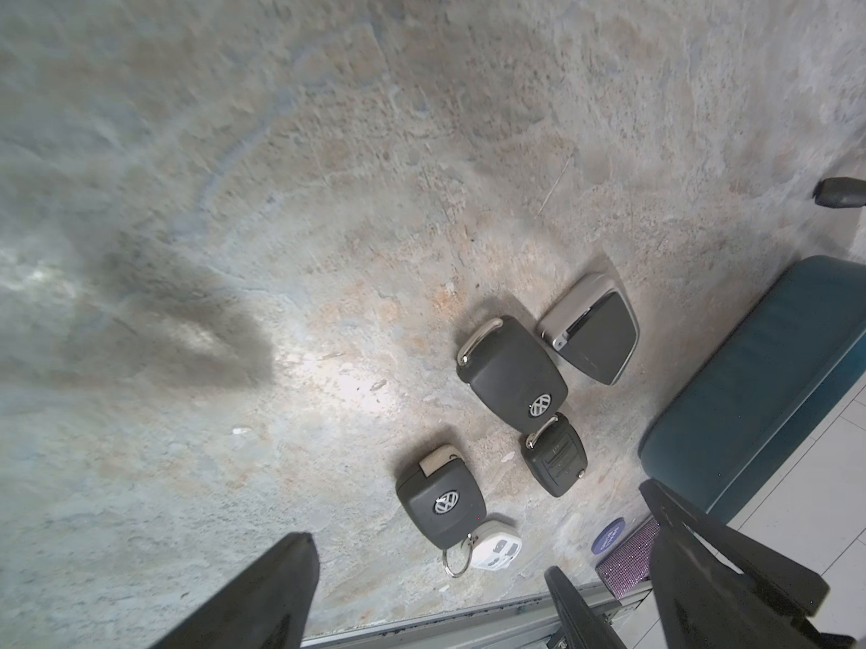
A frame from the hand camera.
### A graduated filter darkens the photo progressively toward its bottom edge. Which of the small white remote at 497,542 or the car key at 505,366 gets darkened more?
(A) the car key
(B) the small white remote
(B) the small white remote

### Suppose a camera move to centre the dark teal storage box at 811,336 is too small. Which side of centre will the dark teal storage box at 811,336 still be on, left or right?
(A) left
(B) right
(B) right

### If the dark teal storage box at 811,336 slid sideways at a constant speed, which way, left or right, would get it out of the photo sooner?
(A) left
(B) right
(B) right

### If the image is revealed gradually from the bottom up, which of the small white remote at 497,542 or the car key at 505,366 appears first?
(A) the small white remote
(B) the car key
(A) the small white remote

